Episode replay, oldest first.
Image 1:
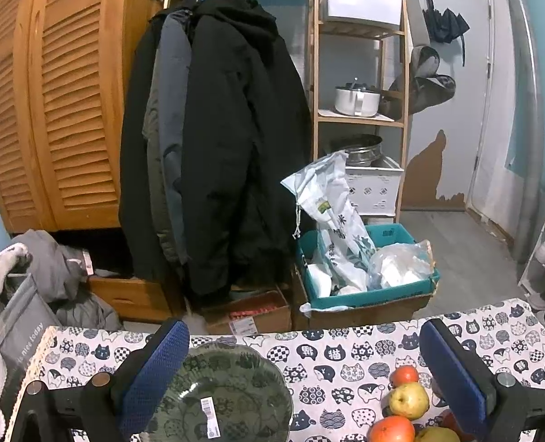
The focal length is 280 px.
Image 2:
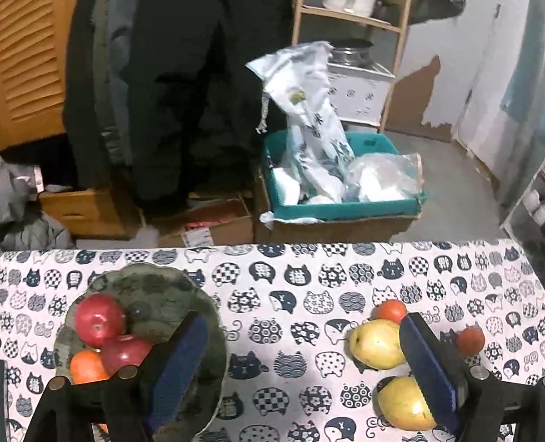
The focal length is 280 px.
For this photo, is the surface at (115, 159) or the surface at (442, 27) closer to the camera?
surface at (115, 159)

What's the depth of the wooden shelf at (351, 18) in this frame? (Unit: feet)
1.9

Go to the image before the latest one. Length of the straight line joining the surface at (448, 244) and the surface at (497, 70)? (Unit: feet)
4.1

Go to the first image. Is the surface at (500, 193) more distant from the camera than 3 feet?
Yes

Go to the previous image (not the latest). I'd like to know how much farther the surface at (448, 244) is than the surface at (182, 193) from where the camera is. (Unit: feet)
2.5

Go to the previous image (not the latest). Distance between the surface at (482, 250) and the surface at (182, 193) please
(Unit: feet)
5.3

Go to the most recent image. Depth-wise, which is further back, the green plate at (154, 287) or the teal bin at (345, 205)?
teal bin

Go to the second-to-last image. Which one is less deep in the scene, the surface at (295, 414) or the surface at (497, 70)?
surface at (295, 414)

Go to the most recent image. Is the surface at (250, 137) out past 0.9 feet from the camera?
Yes

